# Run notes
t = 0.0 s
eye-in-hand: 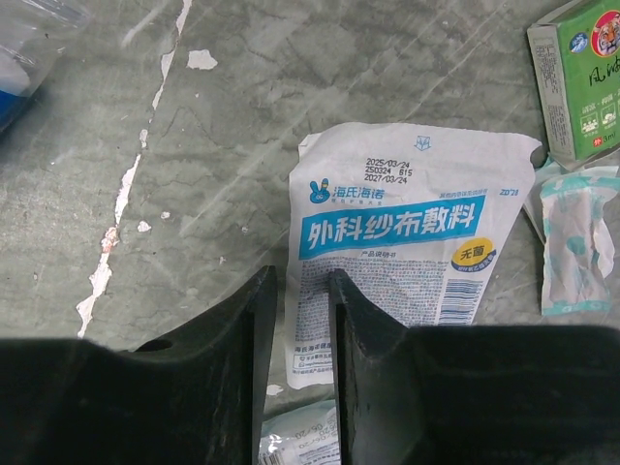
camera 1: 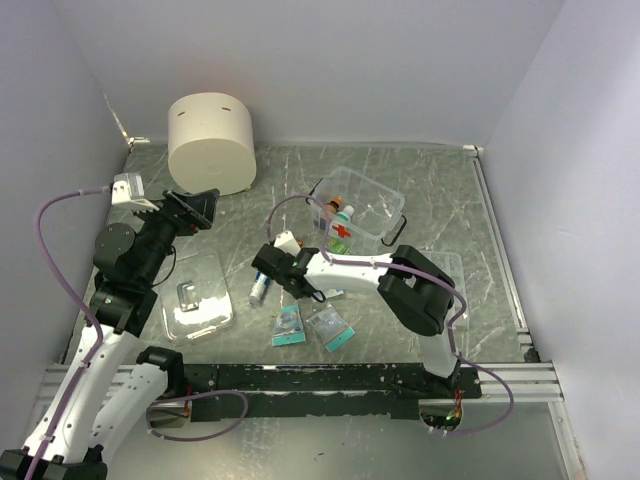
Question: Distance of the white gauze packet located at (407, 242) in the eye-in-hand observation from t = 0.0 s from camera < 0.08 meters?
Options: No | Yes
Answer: No

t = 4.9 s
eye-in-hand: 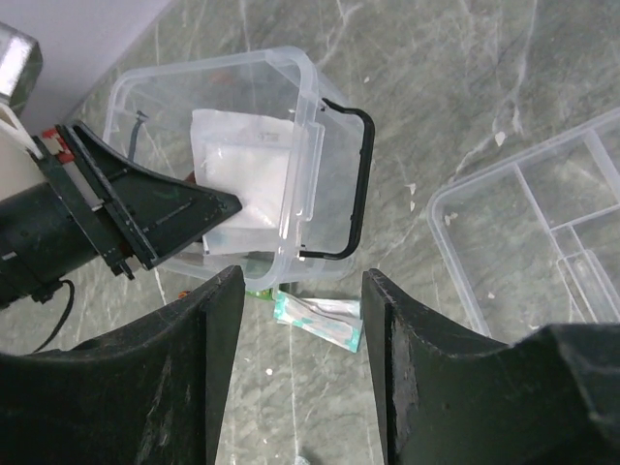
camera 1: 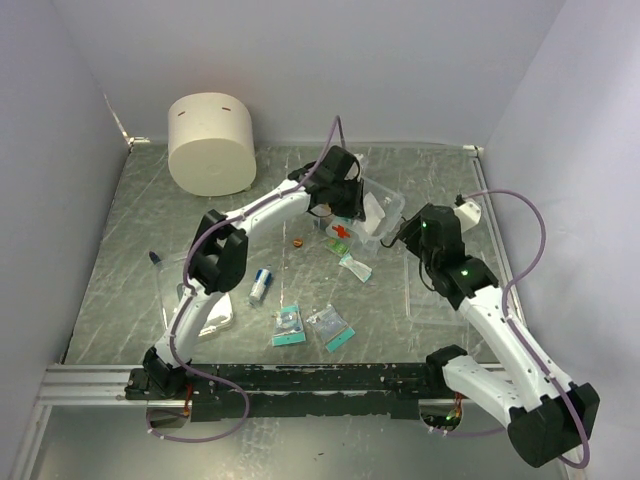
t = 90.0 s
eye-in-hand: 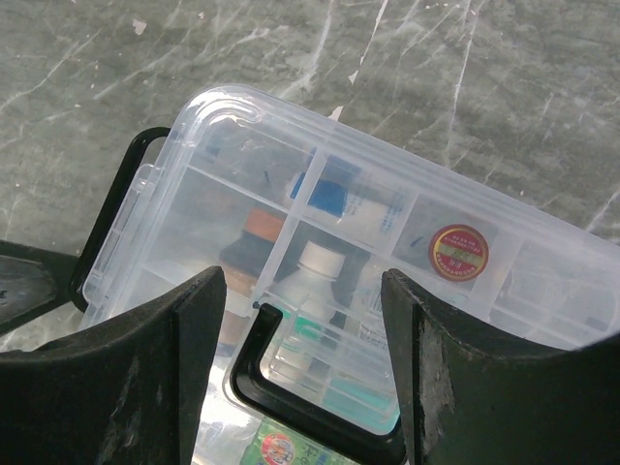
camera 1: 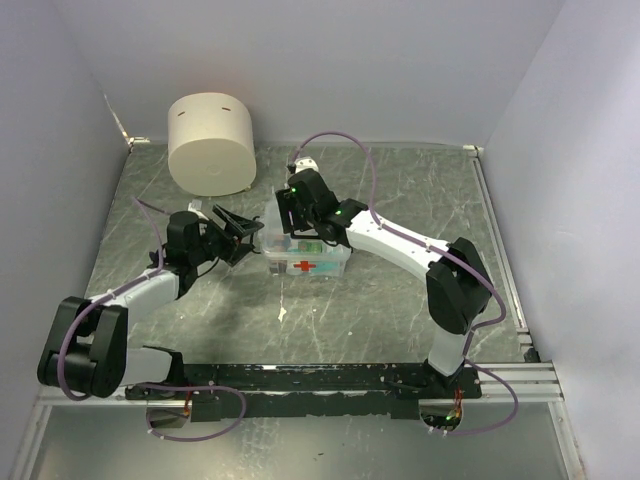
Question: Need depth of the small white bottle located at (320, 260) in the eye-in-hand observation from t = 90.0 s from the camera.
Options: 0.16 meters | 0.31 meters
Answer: 0.16 meters

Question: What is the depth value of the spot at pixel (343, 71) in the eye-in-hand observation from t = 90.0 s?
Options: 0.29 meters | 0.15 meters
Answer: 0.29 meters

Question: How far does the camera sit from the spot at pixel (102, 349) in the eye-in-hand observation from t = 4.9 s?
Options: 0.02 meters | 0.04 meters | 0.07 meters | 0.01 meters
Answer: 0.07 meters

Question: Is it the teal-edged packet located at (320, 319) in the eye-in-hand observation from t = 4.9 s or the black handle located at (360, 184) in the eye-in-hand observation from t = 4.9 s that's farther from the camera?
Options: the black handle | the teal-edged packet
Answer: the teal-edged packet

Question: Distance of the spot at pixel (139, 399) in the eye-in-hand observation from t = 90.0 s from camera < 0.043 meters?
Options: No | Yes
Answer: No

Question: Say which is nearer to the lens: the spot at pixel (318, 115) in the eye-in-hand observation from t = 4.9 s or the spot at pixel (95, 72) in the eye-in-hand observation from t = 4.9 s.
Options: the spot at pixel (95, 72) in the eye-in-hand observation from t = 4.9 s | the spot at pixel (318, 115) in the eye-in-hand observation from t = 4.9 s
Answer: the spot at pixel (318, 115) in the eye-in-hand observation from t = 4.9 s

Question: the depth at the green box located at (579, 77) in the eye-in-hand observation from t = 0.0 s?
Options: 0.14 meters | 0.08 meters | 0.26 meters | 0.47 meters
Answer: 0.14 meters

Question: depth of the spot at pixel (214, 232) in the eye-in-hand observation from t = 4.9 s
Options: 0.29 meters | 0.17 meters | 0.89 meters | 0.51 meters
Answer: 0.29 meters

